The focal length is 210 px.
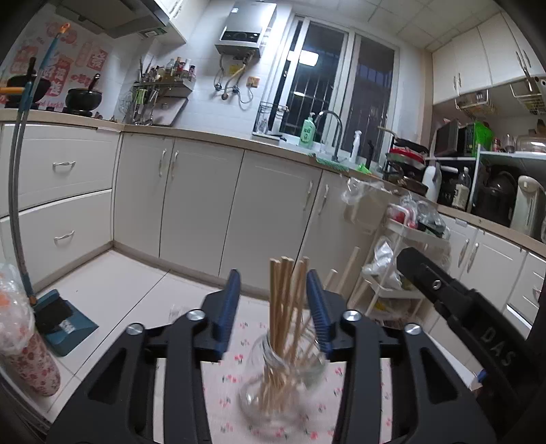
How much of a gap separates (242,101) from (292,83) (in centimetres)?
44.5

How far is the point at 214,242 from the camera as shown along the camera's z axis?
1042 mm

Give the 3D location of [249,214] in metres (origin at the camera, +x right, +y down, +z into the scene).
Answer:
(-0.105, -0.036, 0.997)

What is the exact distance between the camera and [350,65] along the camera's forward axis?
1.35 m

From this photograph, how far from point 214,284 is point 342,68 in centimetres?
190.8

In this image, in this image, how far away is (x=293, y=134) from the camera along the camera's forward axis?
151.4cm

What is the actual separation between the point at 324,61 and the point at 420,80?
91.5 cm

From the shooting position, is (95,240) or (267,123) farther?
(267,123)

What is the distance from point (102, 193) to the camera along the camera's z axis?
34.58 inches

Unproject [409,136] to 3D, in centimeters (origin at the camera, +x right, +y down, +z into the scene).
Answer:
(111.4, -69.7, 133.9)

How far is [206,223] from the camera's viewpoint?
101.7cm

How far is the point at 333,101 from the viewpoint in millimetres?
1452

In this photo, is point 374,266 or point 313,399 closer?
point 313,399

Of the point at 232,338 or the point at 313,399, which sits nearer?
the point at 313,399

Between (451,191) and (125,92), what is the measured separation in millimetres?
2503

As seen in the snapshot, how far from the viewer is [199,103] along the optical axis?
4.407 ft

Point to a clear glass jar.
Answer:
(283,383)

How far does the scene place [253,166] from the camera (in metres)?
0.94
